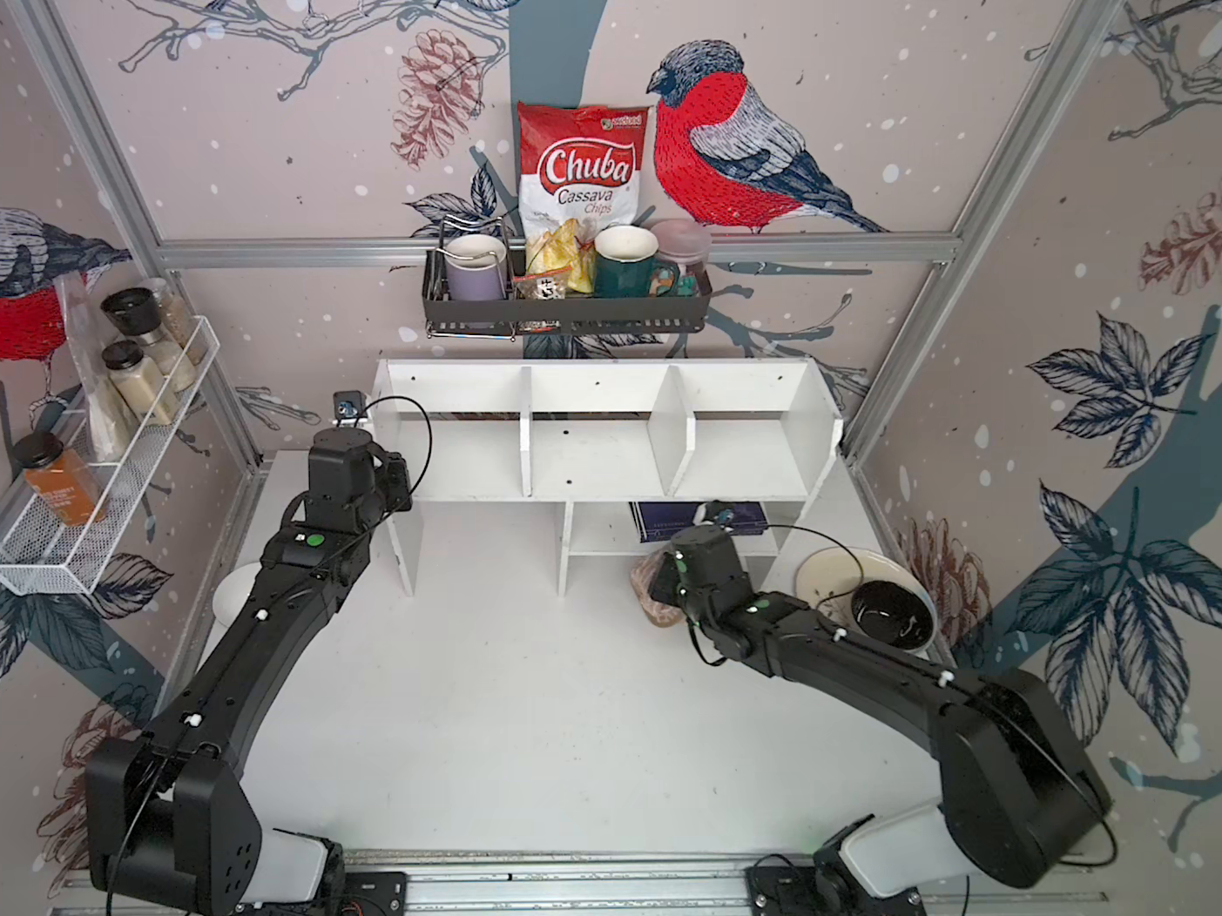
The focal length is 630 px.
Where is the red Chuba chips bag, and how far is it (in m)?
(580, 165), 0.796 m
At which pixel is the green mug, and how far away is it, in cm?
(624, 259), 80.9 cm
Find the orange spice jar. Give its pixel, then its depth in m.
(61, 474), 0.664 m
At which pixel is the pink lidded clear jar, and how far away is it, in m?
(685, 243), 0.863 m
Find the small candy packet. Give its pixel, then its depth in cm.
(550, 285), 85.9 cm
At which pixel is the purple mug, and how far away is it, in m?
(475, 270), 0.819 m
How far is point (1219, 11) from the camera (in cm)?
61.4
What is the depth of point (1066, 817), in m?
0.439
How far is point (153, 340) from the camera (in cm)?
82.2
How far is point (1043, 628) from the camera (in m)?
0.832
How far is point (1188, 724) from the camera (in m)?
0.656
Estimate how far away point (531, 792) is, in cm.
82.8
